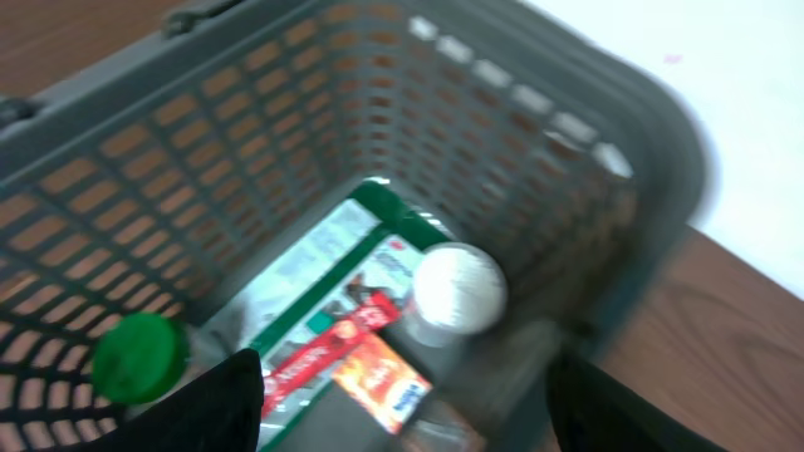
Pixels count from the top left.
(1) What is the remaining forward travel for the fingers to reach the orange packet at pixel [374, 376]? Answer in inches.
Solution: 7.6 inches.
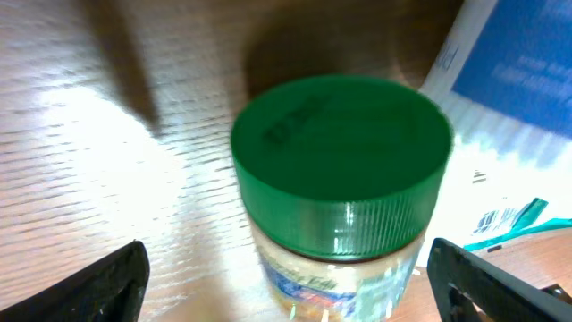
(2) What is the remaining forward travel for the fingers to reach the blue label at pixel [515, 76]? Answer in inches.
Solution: 0.7 inches.
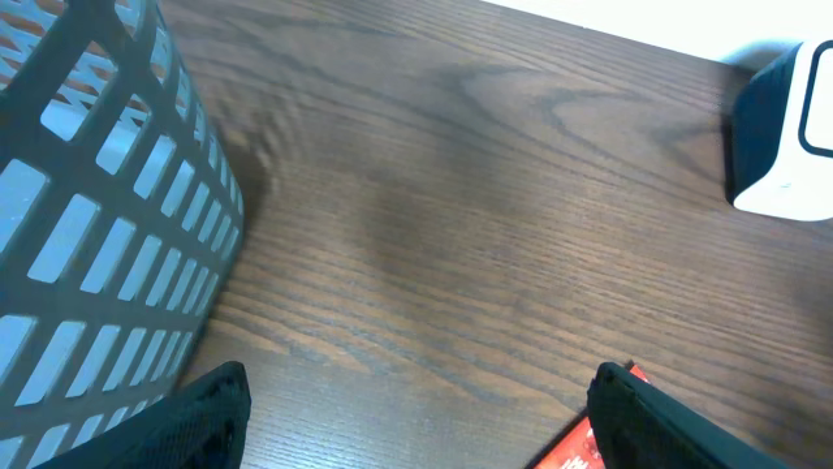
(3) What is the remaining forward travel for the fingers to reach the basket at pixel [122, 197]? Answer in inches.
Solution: 2.5 inches.
